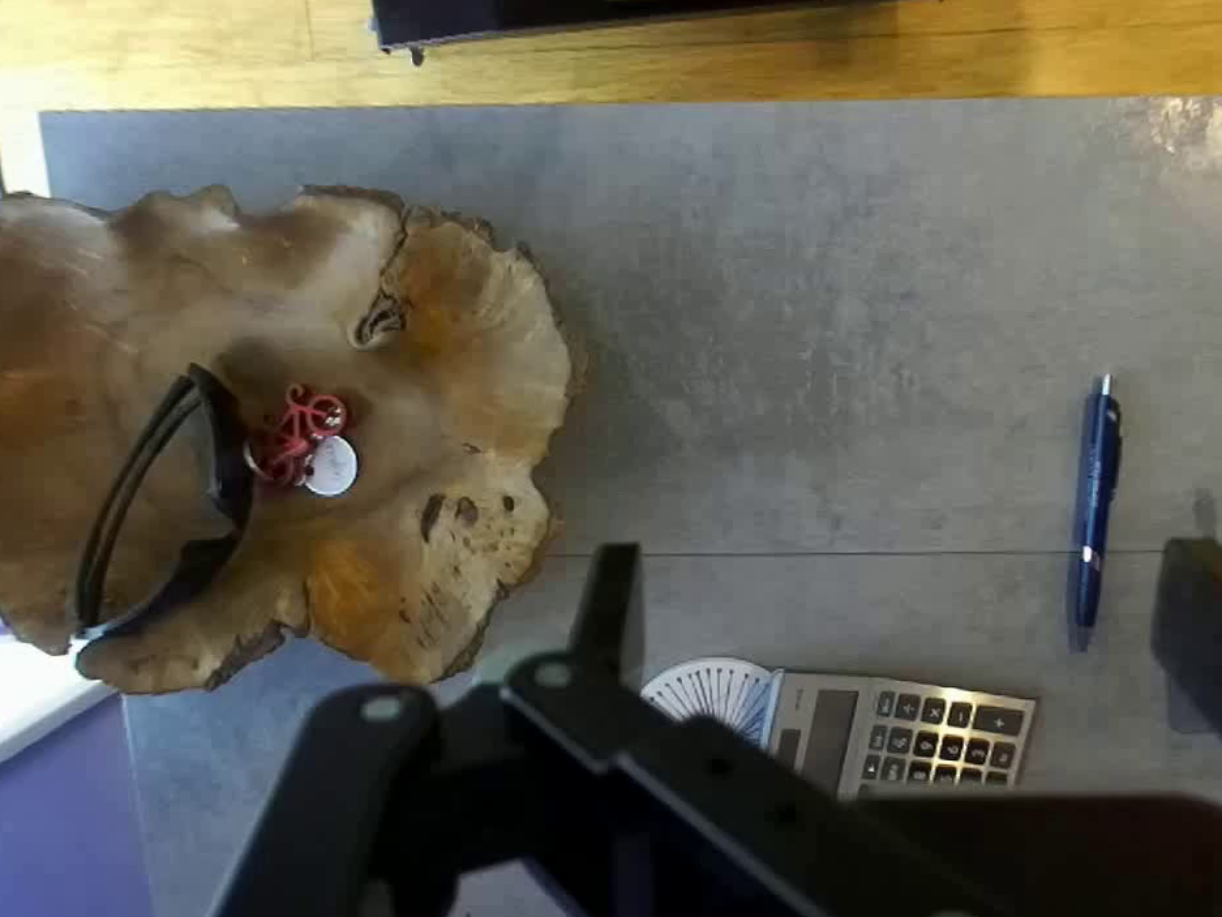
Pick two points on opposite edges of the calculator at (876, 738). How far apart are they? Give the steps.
True size ≈ 13.8 cm
Edge pixels: (765, 729), (1023, 751)
Size in the image = √((1023 - 765)² + (751 - 729)²) = 259 px
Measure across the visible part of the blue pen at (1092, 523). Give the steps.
True size ≈ 14.4 cm
Edge pixels: (1079, 650), (1108, 375)
Size in the image = √((1108 - 1079)² + (650 - 375)²) = 277 px
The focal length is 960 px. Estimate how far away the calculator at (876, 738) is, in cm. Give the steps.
Distance from the camera = focal length · true size / size in the image = 960 · 13.8 / 259 = 51.2 cm
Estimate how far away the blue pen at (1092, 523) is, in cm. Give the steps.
Distance from the camera = focal length · true size / size in the image = 960 · 14.4 / 277 = 49.9 cm
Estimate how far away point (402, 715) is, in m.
0.11
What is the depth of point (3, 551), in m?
0.46
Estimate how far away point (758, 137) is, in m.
0.45
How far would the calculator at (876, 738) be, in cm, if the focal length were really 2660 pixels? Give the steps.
Distance from the camera = focal length · true size / size in the image = 2660 · 13.8 / 259 = 141.7 cm
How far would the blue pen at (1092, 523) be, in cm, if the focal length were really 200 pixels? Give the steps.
Distance from the camera = focal length · true size / size in the image = 200 · 14.4 / 277 = 10.4 cm
